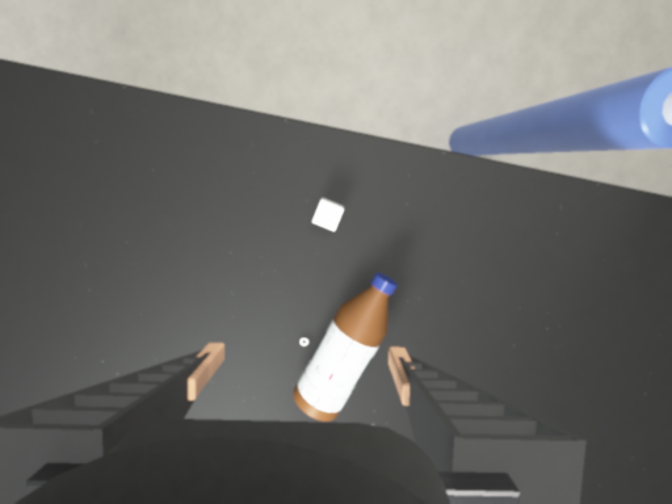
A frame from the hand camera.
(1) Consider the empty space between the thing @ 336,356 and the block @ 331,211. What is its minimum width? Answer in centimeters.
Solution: 7
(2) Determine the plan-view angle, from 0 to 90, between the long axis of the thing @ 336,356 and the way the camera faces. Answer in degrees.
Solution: 24
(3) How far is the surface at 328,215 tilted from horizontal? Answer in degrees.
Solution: 0
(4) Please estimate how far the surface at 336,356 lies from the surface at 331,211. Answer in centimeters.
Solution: 17
